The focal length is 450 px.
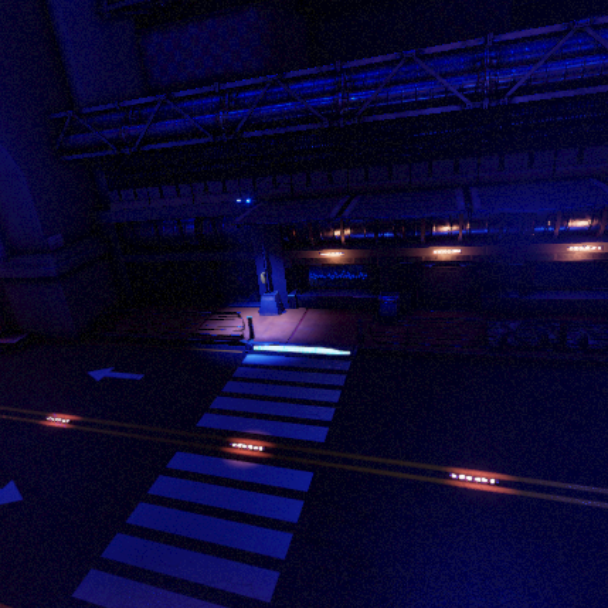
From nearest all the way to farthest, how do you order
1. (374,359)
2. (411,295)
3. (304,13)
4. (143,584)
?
(143,584), (374,359), (411,295), (304,13)

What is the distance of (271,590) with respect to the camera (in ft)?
32.2

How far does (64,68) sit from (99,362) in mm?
14893

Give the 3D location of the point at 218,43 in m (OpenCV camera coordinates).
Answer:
(-4.28, -12.77, 22.36)

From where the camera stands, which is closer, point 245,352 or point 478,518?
point 478,518

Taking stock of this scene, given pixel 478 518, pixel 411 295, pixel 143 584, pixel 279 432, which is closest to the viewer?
pixel 143 584

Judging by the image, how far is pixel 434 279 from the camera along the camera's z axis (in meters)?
21.7

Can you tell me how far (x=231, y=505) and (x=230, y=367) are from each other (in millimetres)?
7425

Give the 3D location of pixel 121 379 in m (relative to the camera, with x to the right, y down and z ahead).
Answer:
(-7.92, 3.25, 18.73)

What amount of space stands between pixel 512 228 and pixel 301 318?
9.81 metres

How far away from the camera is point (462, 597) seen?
9536 mm

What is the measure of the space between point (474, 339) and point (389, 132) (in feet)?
30.9

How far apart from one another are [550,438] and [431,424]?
321 cm

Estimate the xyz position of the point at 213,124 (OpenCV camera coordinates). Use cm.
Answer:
(-394, -762, 1922)

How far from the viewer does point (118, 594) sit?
32.3ft

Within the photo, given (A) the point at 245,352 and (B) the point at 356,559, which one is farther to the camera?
(A) the point at 245,352

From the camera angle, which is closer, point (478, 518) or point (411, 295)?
point (478, 518)

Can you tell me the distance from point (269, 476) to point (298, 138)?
14.2 meters

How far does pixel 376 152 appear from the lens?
19.6 m

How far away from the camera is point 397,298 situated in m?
20.8

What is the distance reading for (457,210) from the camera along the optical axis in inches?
611

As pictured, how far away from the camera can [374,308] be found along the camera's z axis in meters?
22.4

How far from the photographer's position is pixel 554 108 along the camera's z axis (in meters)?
18.5
